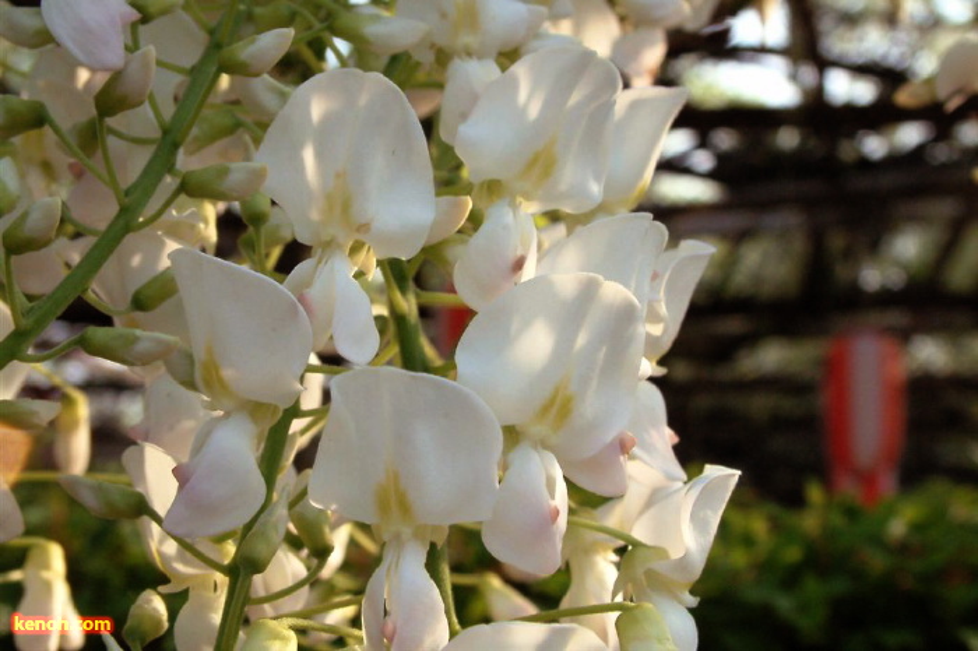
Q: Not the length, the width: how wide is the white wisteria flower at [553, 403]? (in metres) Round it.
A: Best guess: 0.02 m.
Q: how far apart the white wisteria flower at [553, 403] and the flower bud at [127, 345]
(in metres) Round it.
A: My estimate is 0.05 m.
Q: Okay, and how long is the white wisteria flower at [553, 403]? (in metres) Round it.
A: Roughly 0.03 m.
